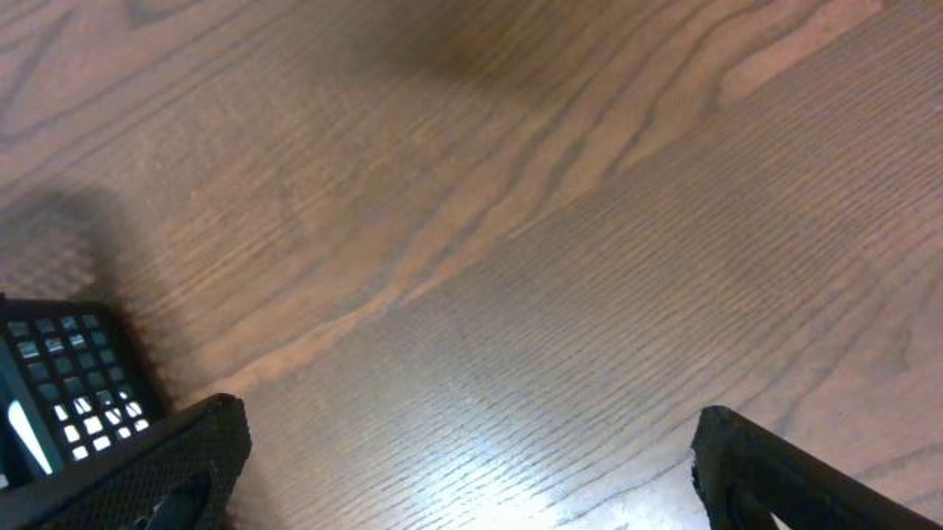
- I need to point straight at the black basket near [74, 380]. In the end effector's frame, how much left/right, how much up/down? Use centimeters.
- left 21.6 centimeters, then down 9.5 centimeters
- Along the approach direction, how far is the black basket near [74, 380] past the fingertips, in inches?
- 5.3 inches
